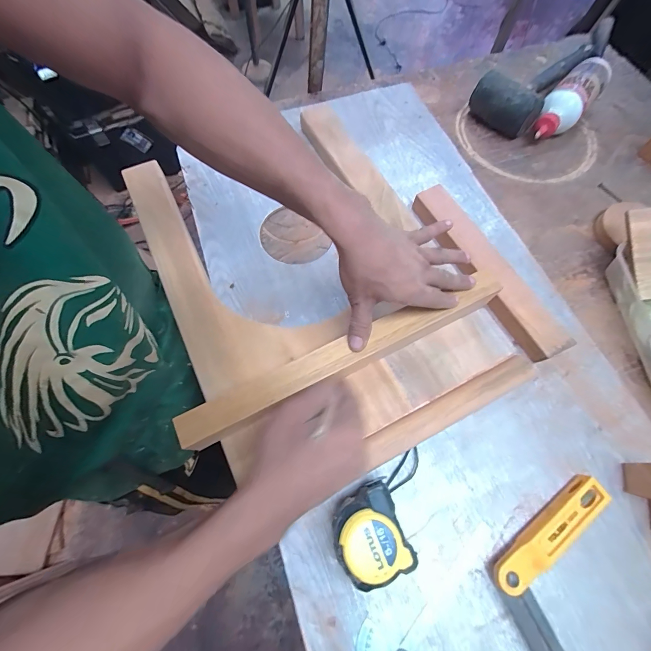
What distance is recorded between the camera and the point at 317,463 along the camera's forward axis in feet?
0.810

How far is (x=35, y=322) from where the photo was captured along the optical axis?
243 mm

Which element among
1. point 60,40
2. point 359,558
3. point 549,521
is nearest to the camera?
point 60,40

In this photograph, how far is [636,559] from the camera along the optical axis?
1.184 ft

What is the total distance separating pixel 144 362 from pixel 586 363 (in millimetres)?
553

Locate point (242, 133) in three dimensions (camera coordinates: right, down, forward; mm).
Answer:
(-68, -157, 265)

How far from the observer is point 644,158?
58.9 cm

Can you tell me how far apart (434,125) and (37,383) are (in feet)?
2.344

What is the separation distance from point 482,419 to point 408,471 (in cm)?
11.6

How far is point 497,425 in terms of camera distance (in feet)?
1.344

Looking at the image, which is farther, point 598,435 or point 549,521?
point 598,435

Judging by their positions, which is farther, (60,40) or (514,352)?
(514,352)

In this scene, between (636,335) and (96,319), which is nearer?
(96,319)

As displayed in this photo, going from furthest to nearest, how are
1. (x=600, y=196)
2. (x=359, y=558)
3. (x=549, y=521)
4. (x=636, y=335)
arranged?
1. (x=600, y=196)
2. (x=636, y=335)
3. (x=549, y=521)
4. (x=359, y=558)

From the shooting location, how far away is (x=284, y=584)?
1060mm

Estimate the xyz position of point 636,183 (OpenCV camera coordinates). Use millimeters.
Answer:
(549, -252, 571)

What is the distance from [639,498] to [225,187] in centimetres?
72.0

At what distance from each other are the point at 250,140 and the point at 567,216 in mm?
543

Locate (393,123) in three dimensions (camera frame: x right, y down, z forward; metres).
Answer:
(0.130, -0.386, 0.619)

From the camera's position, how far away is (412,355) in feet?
1.331

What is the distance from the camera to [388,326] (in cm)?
36.7

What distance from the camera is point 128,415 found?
38.3 centimetres

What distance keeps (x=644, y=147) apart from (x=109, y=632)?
968mm
